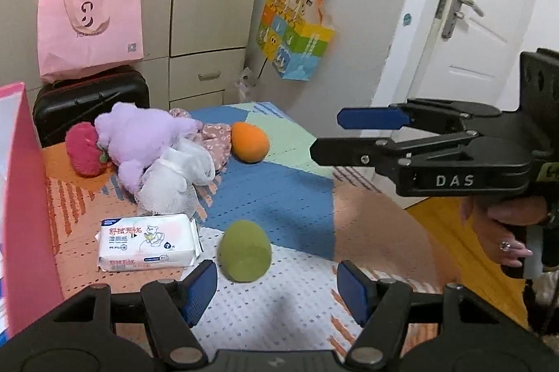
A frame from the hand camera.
Is the open pink cardboard box nearer the camera than the red knitted strawberry, or is it the reverse? -> open pink cardboard box
Tell me which of the orange egg-shaped sponge at (250,142) and the colourful paper bag is more distant from the lens. -> colourful paper bag
From the camera's point of view, which is nearer: the green egg-shaped sponge at (245,250) or the lilac plush toy? -> green egg-shaped sponge
Grasp planning: width of the green egg-shaped sponge at (245,250)? In cm, please. Roughly is fine. -> 4
Measure the width of the orange egg-shaped sponge at (250,142) from the image. In cm, please. Roughly is fine. -> 4
i need the depth for the desk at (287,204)
In cm, please. Roughly is fine. -> 32
